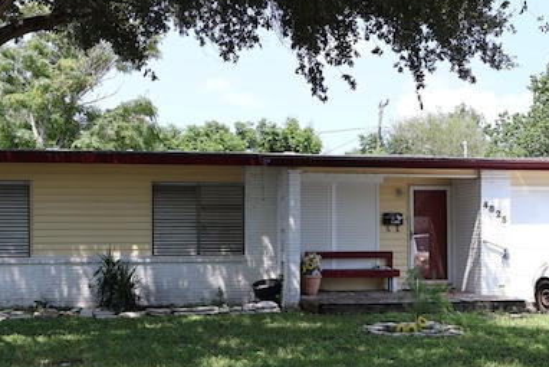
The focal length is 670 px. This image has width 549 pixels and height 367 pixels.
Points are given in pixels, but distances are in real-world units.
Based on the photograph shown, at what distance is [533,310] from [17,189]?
10.0 m

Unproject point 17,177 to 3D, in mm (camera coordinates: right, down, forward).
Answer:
(-4834, -103, 12573)

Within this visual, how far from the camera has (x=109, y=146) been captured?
28.7 meters

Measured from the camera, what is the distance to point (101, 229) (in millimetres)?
12896

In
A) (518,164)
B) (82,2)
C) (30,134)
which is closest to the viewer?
(82,2)

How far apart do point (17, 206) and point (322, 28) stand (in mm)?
6666

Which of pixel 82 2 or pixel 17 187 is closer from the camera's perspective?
pixel 82 2

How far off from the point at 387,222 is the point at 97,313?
6439mm

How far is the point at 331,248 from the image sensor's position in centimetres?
1402

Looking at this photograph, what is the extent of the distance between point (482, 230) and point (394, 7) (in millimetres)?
6341

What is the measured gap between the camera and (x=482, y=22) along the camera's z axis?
32.0 feet

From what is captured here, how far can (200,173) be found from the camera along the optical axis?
525 inches

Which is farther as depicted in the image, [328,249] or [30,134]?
[30,134]

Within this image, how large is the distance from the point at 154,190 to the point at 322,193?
3510 mm

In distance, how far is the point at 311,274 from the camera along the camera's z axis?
12978 mm

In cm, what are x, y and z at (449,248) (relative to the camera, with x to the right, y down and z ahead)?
(396, 148, 1520)

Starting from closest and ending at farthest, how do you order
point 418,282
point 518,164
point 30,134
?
point 418,282
point 518,164
point 30,134

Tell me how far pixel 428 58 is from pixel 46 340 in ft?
23.3

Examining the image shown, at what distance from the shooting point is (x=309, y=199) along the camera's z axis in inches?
551

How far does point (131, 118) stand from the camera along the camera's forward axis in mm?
29538

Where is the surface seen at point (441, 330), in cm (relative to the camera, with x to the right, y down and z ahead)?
(245, 215, 973)

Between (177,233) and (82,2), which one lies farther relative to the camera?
(177,233)

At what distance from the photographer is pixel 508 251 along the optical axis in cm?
1405
